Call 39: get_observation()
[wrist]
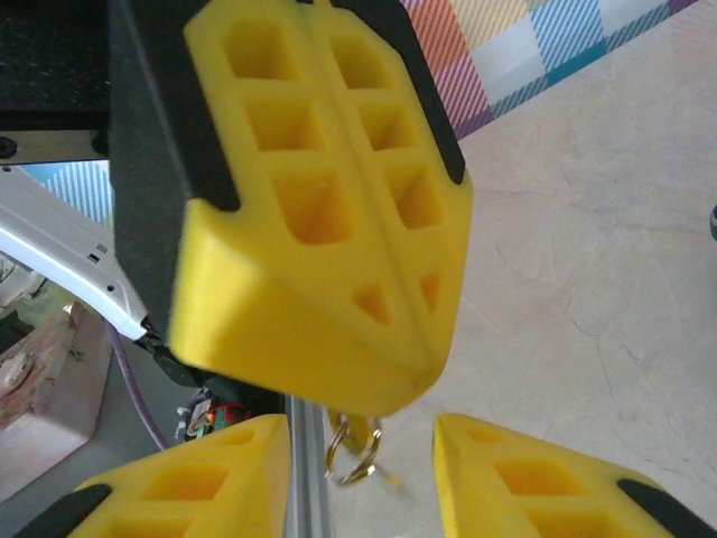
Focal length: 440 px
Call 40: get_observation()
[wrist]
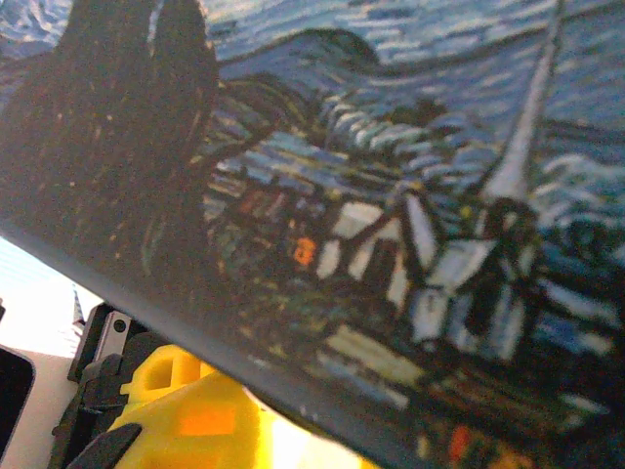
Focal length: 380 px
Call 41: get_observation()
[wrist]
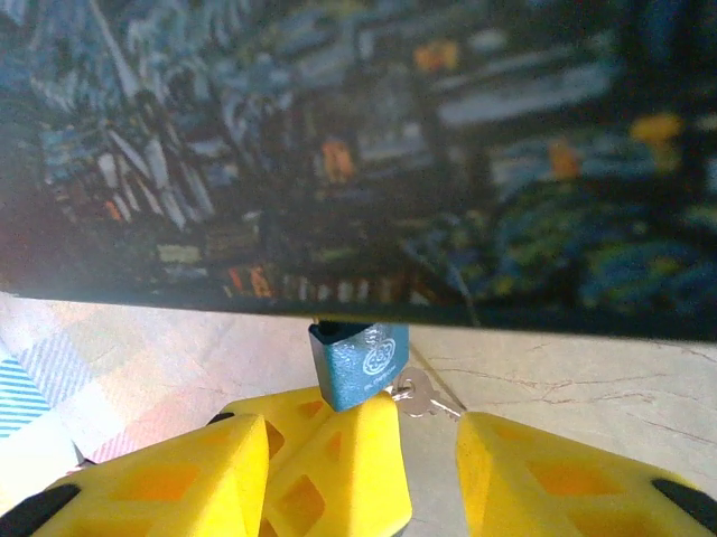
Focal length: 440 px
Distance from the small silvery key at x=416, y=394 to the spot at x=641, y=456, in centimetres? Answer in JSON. {"estimate_cm": 6.5}
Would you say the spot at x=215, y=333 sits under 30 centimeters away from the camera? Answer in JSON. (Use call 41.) {"estimate": true}
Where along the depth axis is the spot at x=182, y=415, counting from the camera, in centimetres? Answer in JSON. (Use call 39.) {"estimate_cm": 50.7}
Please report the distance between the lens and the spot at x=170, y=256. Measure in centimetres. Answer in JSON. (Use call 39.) {"estimate_cm": 6.0}
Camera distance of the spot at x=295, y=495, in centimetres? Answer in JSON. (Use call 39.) {"estimate_cm": 36.0}
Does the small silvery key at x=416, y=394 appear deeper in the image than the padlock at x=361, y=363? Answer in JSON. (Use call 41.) {"estimate": true}
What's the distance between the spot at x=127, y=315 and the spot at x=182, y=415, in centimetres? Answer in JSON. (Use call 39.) {"estimate_cm": 20.2}
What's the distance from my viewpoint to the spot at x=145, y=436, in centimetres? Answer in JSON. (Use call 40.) {"estimate_cm": 6.0}
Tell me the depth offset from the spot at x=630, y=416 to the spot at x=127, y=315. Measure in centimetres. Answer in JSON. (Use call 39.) {"estimate_cm": 7.9}
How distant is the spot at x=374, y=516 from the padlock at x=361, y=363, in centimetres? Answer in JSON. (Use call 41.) {"estimate_cm": 3.7}
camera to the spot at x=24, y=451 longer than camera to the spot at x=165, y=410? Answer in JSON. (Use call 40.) {"estimate": true}
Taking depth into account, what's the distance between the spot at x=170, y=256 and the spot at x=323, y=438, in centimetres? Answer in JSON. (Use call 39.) {"estimate_cm": 36.0}
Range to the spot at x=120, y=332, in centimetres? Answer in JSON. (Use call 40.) {"estimate_cm": 16.6}
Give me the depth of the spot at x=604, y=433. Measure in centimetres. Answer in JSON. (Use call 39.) {"estimate_cm": 27.6}
